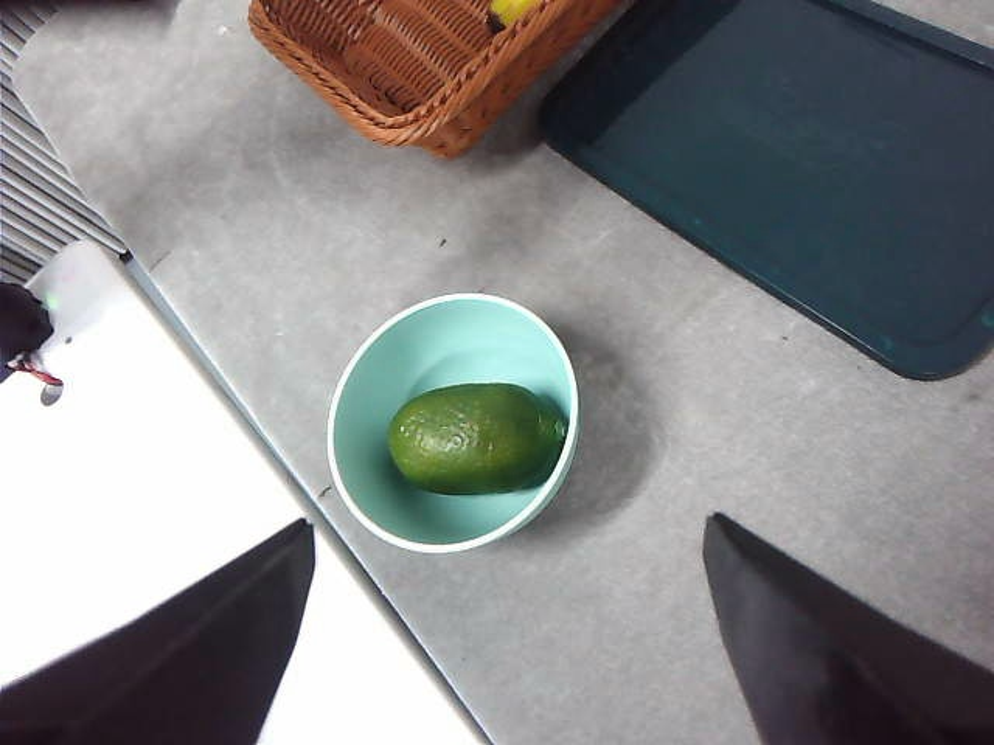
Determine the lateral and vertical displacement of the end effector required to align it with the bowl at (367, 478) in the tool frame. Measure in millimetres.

67 left / 94 down

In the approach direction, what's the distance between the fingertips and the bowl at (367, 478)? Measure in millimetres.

183

